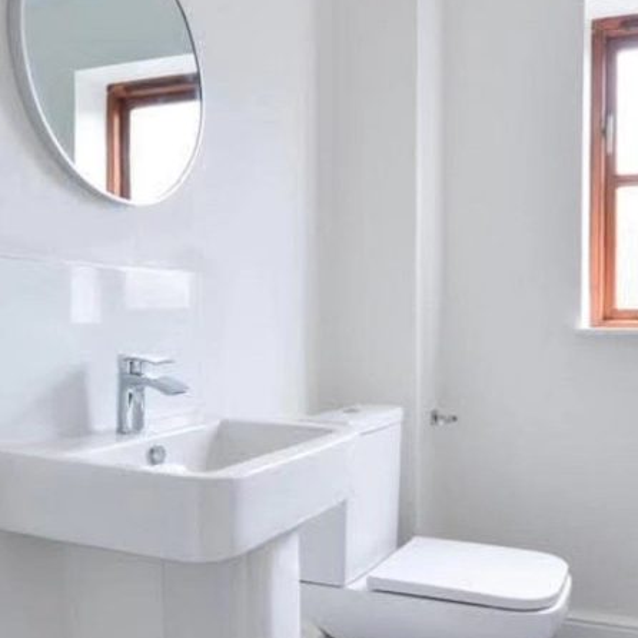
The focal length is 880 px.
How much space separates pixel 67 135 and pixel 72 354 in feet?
1.20

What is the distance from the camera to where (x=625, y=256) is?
287 centimetres

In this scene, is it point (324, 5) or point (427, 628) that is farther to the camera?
point (324, 5)

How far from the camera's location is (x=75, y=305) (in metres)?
1.46

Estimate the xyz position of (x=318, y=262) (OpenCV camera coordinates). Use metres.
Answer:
(0.00, -0.16, 2.51)

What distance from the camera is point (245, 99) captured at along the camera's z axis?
2.07m

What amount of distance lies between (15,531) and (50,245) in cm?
47

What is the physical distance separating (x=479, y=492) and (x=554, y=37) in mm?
1414

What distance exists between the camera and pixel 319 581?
2.07 metres

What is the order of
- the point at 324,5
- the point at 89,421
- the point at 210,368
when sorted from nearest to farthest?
the point at 89,421
the point at 210,368
the point at 324,5

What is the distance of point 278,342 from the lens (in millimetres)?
2256

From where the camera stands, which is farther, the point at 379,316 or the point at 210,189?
the point at 379,316

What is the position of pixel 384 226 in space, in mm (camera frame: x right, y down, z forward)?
(182, -262, 2567)

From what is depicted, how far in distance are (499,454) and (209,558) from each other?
1811 mm

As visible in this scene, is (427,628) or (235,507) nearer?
(235,507)

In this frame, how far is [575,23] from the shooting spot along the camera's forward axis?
277 cm

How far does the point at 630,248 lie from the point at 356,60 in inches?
40.8

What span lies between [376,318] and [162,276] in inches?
38.9

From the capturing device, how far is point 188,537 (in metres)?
1.16

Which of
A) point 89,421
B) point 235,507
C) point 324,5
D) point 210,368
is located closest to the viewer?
point 235,507

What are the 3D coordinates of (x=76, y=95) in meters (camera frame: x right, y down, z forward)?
(-0.41, -0.38, 1.49)

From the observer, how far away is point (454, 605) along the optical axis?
1.97 metres

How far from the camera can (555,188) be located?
280 cm
